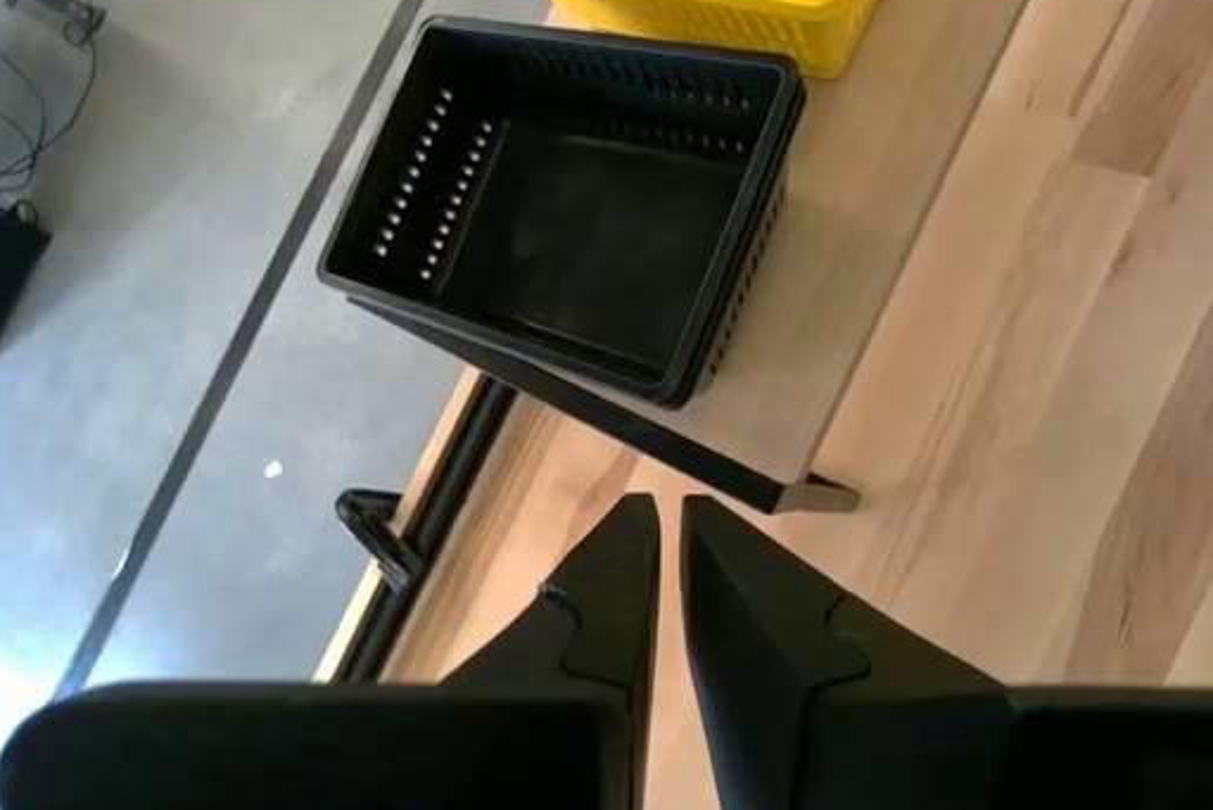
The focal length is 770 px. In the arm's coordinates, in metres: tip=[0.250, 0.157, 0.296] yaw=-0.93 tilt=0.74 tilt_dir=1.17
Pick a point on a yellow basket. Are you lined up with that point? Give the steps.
Yellow basket: at (791, 10)
Spot straight below the gripper: (894, 591)
Error right in the image: about 0.003 m
Error up in the image: about 0.185 m
Image right, in the arm's axes = (cos(yaw), sin(yaw)) = (cos(-0.93), sin(-0.93)) = (0.598, -0.802)
Image up, in the arm's axes = (-sin(yaw), cos(yaw)) = (0.802, 0.598)
Move = error right * image right + error up * image up = 0.003 * (0.598, -0.802) + 0.185 * (0.802, 0.598) = (0.150, 0.108) m
Target = tip + move = (0.250, 0.157) + (0.150, 0.108) = (0.400, 0.265) m
Length of the move = sqrt(0.150^2 + 0.108^2) = 0.185 m
Lined up (within 0.02 m)? 0.185 >= 0.02, so no
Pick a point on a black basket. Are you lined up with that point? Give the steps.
Black basket: at (570, 191)
Spot straight below the gripper: (894, 591)
Error right in the image: about -0.106 m
Error up in the image: about 0.169 m
Image right, in the arm's axes = (cos(yaw), sin(yaw)) = (cos(-0.93), sin(-0.93)) = (0.598, -0.802)
Image up, in the arm's axes = (-sin(yaw), cos(yaw)) = (0.802, 0.598)
Move = error right * image right + error up * image up = -0.106 * (0.598, -0.802) + 0.169 * (0.802, 0.598) = (0.072, 0.186) m
Target = tip + move = (0.250, 0.157) + (0.072, 0.186) = (0.322, 0.343) m
Length of the move = sqrt(0.072^2 + 0.186^2) = 0.199 m
Lined up (within 0.02 m)? 0.199 >= 0.02, so no
